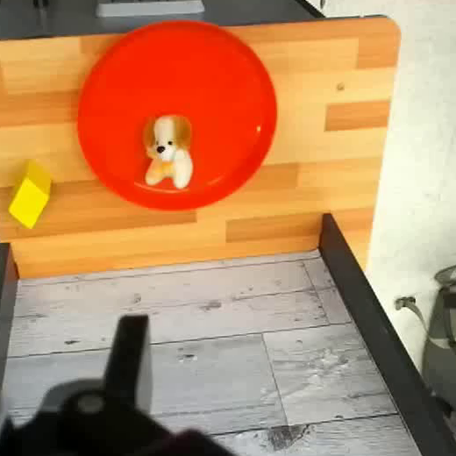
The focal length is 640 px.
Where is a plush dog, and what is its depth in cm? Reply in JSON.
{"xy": [169, 131], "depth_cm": 56.7}
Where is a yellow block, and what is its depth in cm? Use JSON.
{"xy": [32, 190], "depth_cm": 58.5}
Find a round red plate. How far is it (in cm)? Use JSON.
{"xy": [177, 69], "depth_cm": 57.2}
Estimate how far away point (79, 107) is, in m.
0.57
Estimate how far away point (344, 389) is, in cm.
53.3
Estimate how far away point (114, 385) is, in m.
0.12
